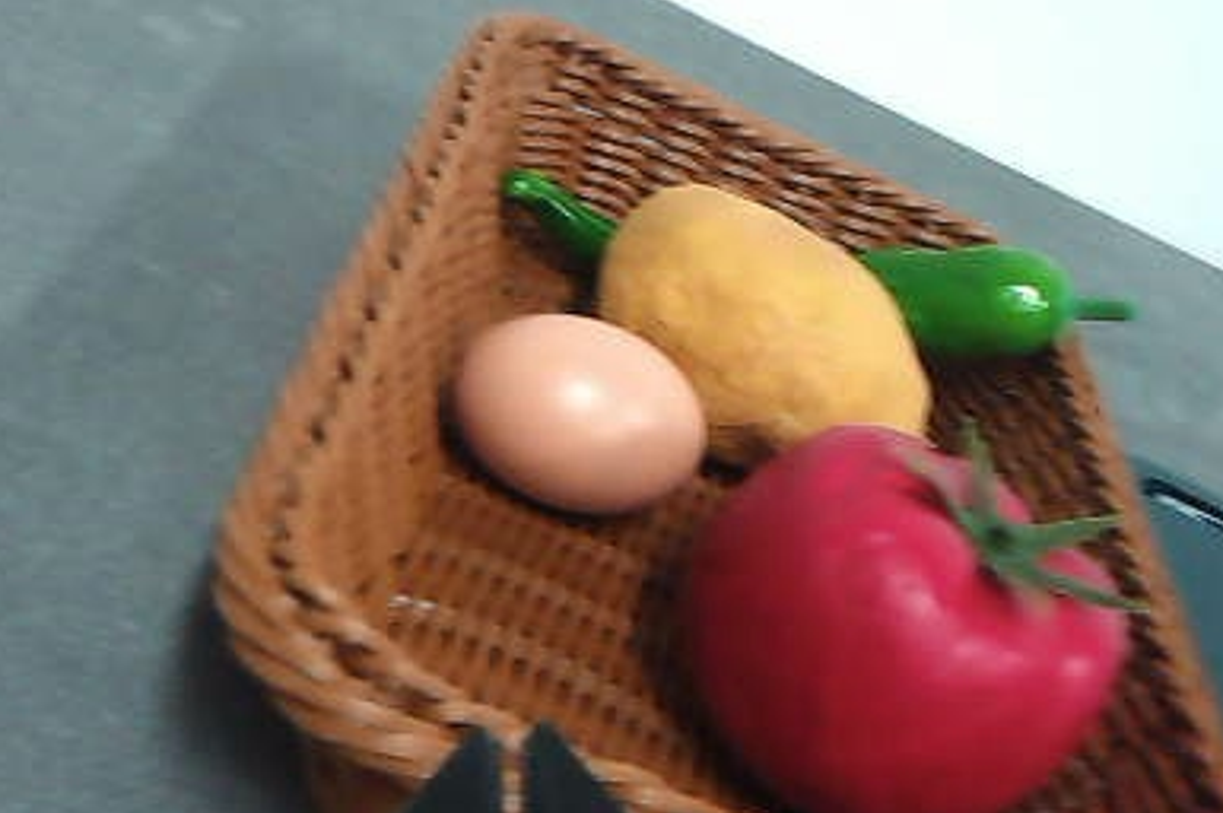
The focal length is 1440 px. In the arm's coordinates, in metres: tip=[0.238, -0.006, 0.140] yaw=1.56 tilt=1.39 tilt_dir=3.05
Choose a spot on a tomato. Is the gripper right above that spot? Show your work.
Tomato: at (894, 636)
Where the gripper would land: below the image
Offset right in the image ≈ 0.090 m
Offset up in the image ≈ 0.105 m
Image right, in the arm's axes = (cos(yaw), sin(yaw)) = (cos(1.56), sin(1.56)) = (0.011, 1.000)
Image up, in the arm's axes = (-sin(yaw), cos(yaw)) = (-1.000, 0.011)
Move = offset right × image right + offset up × image up = 0.090 × (0.011, 1.000) + 0.105 × (-1.000, 0.011) = (-0.104, 0.091) m
Target = tip + move = (0.238, -0.006) + (-0.104, 0.091) = (0.134, 0.085) m
Length of the move = √((-0.104)² + 0.091²) = 0.138 m
Lined up (within 0.02 m)? 0.138 ≥ 0.02, so no
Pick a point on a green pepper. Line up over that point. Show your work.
Green pepper: at (967, 296)
Where the gripper would land: below the image
Offset right in the image ≈ 0.149 m
Offset up in the image ≈ 0.268 m
Image right, in the arm's axes = (cos(yaw), sin(yaw)) = (cos(1.56), sin(1.56)) = (0.011, 1.000)
Image up, in the arm's axes = (-sin(yaw), cos(yaw)) = (-1.000, 0.011)
Move = offset right × image right + offset up × image up = 0.149 × (0.011, 1.000) + 0.268 × (-1.000, 0.011) = (-0.266, 0.152) m
Target = tip + move = (0.238, -0.006) + (-0.266, 0.152) = (-0.028, 0.146) m
Length of the move = √((-0.266)² + 0.152²) = 0.306 m
Lined up to begin with (within 0.02 m)? 0.306 ≥ 0.02, so no
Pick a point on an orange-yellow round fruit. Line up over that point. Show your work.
Orange-yellow round fruit: at (760, 319)
Where the gripper would land: below the image
Offset right in the image ≈ 0.081 m
Offset up in the image ≈ 0.216 m
Image right, in the arm's axes = (cos(yaw), sin(yaw)) = (cos(1.56), sin(1.56)) = (0.011, 1.000)
Image up, in the arm's axes = (-sin(yaw), cos(yaw)) = (-1.000, 0.011)
Move = offset right × image right + offset up × image up = 0.081 × (0.011, 1.000) + 0.216 × (-1.000, 0.011) = (-0.215, 0.083) m
Target = tip + move = (0.238, -0.006) + (-0.215, 0.083) = (0.023, 0.077) m
Length of the move = √((-0.215)² + 0.083²) = 0.230 m
Lined up to begin with (within 0.02 m)? 0.230 ≥ 0.02, so no
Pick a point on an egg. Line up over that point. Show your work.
Egg: at (576, 414)
Where the gripper would land: below the image
Offset right in the image ≈ 0.040 m
Offset up in the image ≈ 0.174 m
Image right, in the arm's axes = (cos(yaw), sin(yaw)) = (cos(1.56), sin(1.56)) = (0.011, 1.000)
Image up, in the arm's axes = (-sin(yaw), cos(yaw)) = (-1.000, 0.011)
Move = offset right × image right + offset up × image up = 0.040 × (0.011, 1.000) + 0.174 × (-1.000, 0.011) = (-0.174, 0.042) m
Target = tip + move = (0.238, -0.006) + (-0.174, 0.042) = (0.064, 0.036) m
Length of the move = √((-0.174)² + 0.042²) = 0.179 m
Lined up to begin with (within 0.02 m)? 0.179 ≥ 0.02, so no
